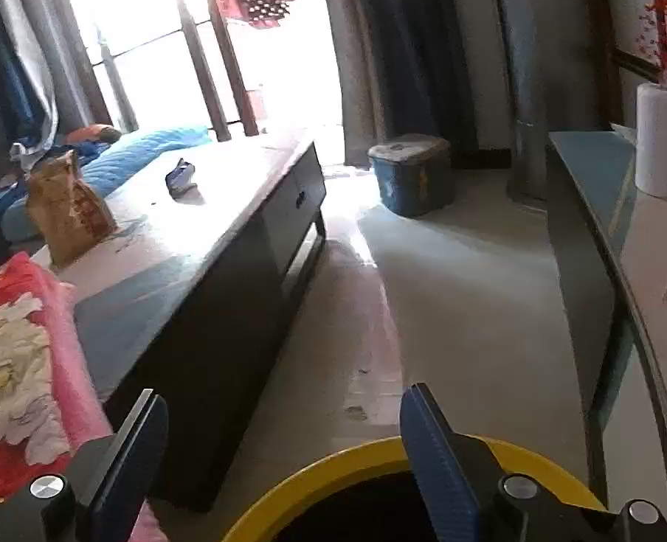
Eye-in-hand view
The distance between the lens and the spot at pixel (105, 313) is 2.4 feet.
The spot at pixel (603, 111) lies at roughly 4.6 feet from the camera.
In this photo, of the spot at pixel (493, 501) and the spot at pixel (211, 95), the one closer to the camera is the spot at pixel (493, 501).
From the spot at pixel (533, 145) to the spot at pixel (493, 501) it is 5.6 feet.
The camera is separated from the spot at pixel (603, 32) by 4.1 feet.
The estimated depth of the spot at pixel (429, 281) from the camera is 4.5 feet.
